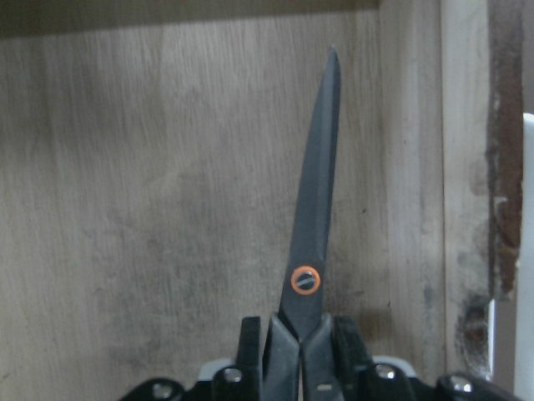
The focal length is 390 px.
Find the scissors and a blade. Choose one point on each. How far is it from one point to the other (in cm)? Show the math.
Scissors: pixel (315, 351), depth ≈ 13.9 cm
Blade: pixel (301, 304), depth ≈ 14.0 cm
Gap across the image ≈ 1.7 cm
Depth gap = 14.0 - 13.9 = 0.1 cm
Straight-line distance = sqrt(gap across the image^2 + depth gap^2) = sqrt(1.7^2 + 0.1^2) = 1.7 cm
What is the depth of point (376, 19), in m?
0.18
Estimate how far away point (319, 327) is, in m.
0.14
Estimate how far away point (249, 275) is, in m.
0.19
